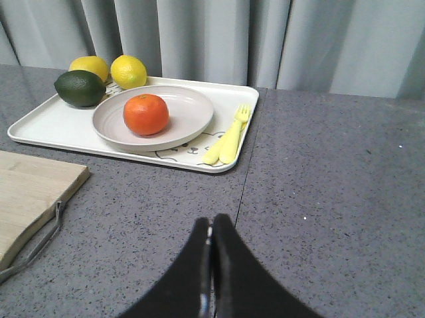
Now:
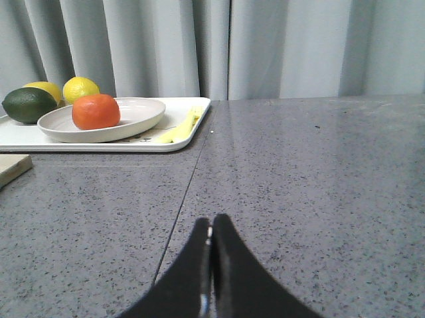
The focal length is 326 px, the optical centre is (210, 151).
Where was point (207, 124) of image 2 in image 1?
[253, 131]
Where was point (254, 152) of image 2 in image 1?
[300, 185]
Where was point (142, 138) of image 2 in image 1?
[189, 147]
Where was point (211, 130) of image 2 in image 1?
[257, 142]
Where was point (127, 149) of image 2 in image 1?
[177, 166]
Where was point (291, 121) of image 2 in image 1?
[341, 137]
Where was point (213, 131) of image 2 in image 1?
[259, 143]
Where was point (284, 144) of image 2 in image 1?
[331, 176]
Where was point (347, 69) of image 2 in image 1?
[413, 71]
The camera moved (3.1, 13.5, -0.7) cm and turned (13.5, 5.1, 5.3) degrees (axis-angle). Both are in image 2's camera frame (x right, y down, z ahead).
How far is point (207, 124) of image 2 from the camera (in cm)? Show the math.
Match in image 1: (253, 131)
Lens distortion: small
With the camera's turn undone = (253, 131) rotated by (-13.5, -5.1, -5.3) degrees = (226, 206)
Disparity in y = 206 - 124 = 82 px
Pixels from centre = 206 - 151 = 55 px
Depth = (focal length * move down - pixels from centre * move ahead) / disparity = (326 * 13.5 - 55 * (-0.7)) / 82 = (4401 - (-38.5)) / 82 = 4439.5 / 82 = 54.1 cm
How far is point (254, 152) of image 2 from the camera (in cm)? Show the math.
Match in image 1: (300, 185)
Lens distortion: small
With the camera's turn undone = (300, 185) rotated by (-13.5, -5.1, -5.3) degrees = (280, 257)
Disparity in y = 257 - 152 = 105 px
Pixels from centre = 257 - 151 = 106 px
Depth = (focal length * move down - pixels from centre * move ahead) / disparity = (326 * 13.5 - 106 * (-0.7)) / 105 = (4401 - (-74.2)) / 105 = 4475.2 / 105 = 42.6 cm
